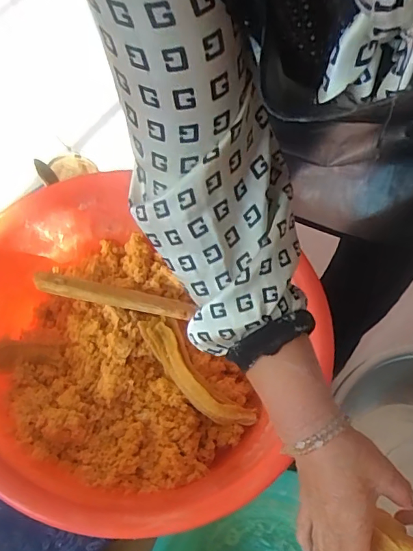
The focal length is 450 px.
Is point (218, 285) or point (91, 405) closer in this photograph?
point (218, 285)

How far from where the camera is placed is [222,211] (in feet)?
1.155

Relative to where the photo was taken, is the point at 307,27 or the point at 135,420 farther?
the point at 135,420

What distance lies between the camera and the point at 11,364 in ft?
1.757

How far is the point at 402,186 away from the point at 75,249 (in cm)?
43.5

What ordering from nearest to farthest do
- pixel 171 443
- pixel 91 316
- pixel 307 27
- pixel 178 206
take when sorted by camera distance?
1. pixel 307 27
2. pixel 178 206
3. pixel 171 443
4. pixel 91 316

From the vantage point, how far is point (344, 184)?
65.6 cm

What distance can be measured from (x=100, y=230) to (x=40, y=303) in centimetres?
12.9

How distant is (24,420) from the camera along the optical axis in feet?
1.590

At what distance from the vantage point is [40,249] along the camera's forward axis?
60.9 centimetres

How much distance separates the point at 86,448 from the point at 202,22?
1.400 ft

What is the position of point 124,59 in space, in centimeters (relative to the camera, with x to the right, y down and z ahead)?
(-4.8, -12.0, 29.5)

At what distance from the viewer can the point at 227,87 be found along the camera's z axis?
12.01 inches

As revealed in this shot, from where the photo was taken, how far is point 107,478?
18.93 inches

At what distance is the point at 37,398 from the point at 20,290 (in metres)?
0.152

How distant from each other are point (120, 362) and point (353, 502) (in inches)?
12.49

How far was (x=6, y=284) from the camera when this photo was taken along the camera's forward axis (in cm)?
57.3

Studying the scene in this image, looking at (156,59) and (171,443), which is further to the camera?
(171,443)

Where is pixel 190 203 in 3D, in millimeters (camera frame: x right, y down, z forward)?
(-12, -47, 339)

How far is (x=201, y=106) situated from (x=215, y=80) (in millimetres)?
16

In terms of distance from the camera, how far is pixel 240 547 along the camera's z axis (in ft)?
2.928

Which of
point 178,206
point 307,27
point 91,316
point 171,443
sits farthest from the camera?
point 91,316

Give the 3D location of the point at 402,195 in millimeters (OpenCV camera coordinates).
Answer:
(245, -92, 616)
